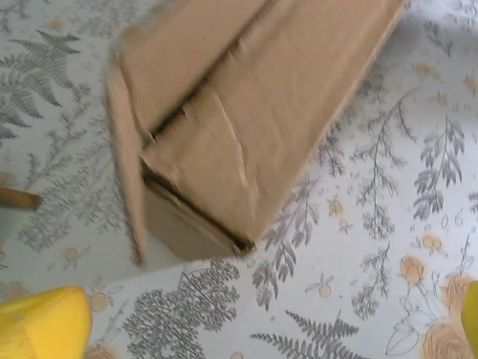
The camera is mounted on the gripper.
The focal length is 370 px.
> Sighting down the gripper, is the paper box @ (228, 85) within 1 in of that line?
no
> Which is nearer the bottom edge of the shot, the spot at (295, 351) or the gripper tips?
the spot at (295, 351)
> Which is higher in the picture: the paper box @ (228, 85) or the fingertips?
the paper box @ (228, 85)
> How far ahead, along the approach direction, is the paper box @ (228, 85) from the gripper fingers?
about 67 mm
